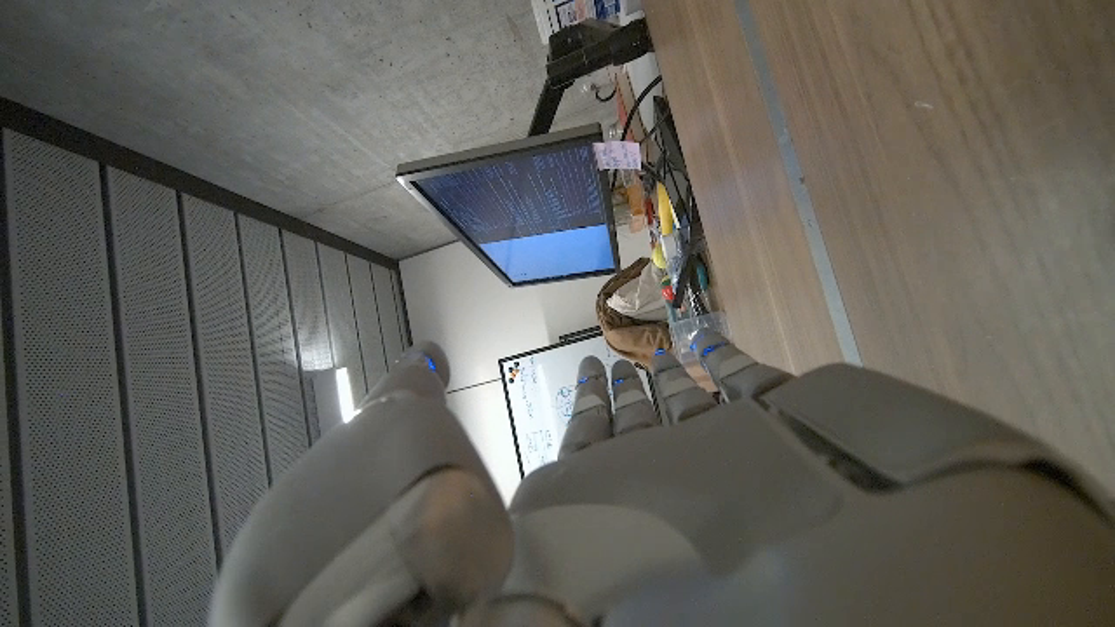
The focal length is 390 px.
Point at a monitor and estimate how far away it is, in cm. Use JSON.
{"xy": [516, 194], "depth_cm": 76.2}
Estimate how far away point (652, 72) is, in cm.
78.2
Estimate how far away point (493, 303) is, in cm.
243.1
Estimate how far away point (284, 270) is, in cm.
169.3
